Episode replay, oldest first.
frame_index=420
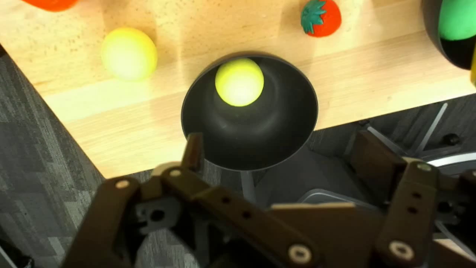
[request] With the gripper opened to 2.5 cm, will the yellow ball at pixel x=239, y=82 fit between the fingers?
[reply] No
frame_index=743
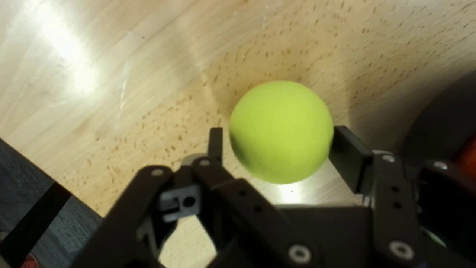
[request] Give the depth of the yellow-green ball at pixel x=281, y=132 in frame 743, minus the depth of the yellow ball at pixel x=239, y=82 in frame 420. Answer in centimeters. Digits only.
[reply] -17.9
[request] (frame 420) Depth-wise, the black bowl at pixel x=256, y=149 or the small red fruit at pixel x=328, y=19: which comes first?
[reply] small red fruit
